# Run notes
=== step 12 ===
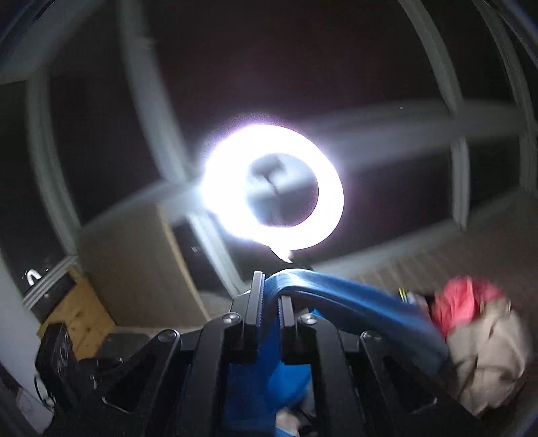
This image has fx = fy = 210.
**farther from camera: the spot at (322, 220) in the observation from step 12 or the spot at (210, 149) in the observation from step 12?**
The spot at (210, 149) in the observation from step 12

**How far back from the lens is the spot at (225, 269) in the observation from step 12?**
~24.6 inches

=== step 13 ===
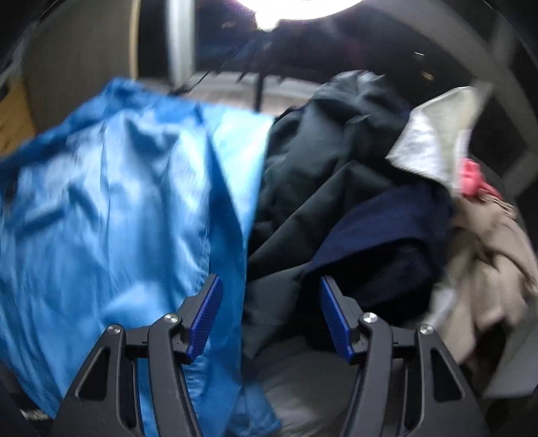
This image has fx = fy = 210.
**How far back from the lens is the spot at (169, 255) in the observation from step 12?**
~20.6 inches

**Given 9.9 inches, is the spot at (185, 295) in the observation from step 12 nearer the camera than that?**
No

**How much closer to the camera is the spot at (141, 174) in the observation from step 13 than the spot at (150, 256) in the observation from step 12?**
11.8 inches

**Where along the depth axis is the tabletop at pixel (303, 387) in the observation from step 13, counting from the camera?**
~5.2 inches

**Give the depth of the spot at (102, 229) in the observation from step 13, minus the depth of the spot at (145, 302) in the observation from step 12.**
-15.7 inches

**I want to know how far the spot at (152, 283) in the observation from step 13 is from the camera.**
~6.8 inches

